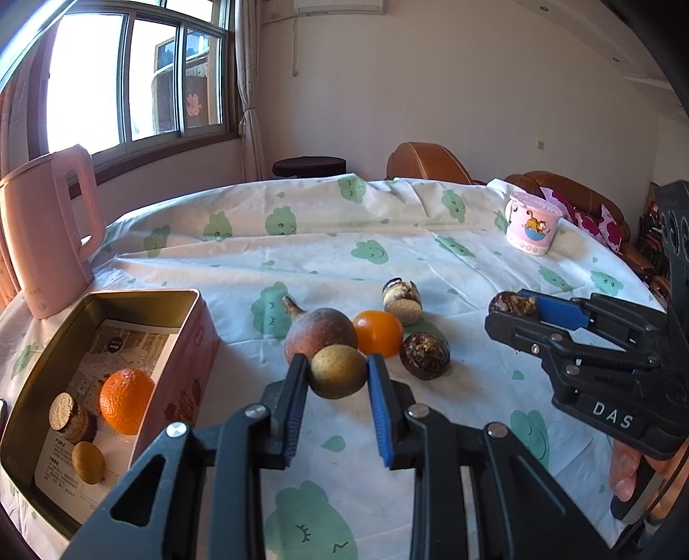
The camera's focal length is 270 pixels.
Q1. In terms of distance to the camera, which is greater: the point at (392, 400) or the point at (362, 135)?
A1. the point at (362, 135)

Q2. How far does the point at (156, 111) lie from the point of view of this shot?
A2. 1.021 meters

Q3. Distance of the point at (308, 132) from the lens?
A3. 2.112 meters

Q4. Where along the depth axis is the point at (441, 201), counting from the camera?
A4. 0.397 meters

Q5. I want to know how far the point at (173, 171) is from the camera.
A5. 1.228 meters

